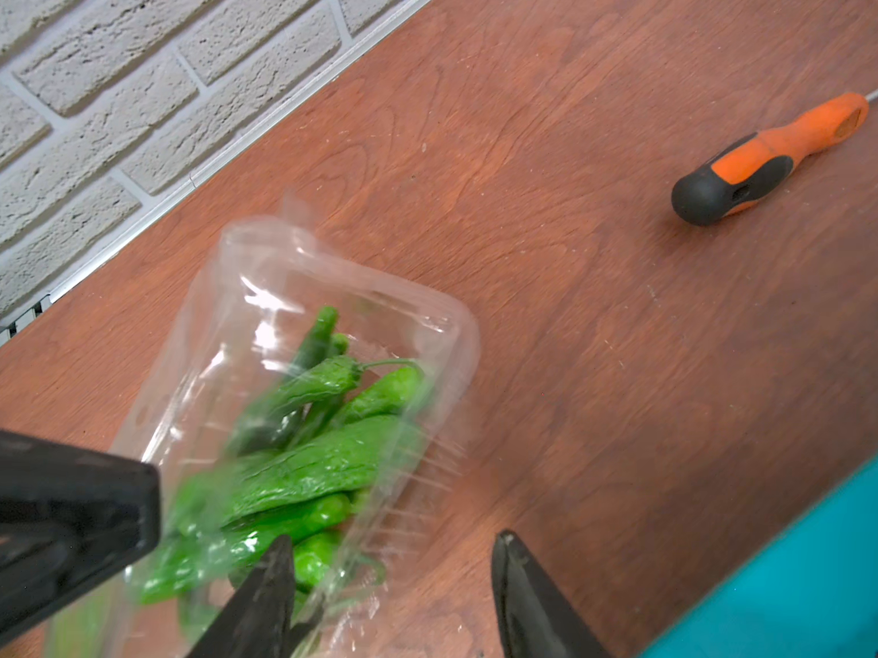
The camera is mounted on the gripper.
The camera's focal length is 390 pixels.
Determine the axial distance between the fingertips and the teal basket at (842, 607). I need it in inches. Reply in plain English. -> 1.0 inches or so.
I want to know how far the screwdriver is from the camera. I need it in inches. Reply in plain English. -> Around 7.4 inches.
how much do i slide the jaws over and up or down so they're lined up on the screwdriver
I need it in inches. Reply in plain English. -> The move is 6.6 inches to the right and 2.9 inches up.
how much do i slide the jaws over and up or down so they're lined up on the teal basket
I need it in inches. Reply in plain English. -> Shift it 6.4 inches to the right and 2.3 inches down.
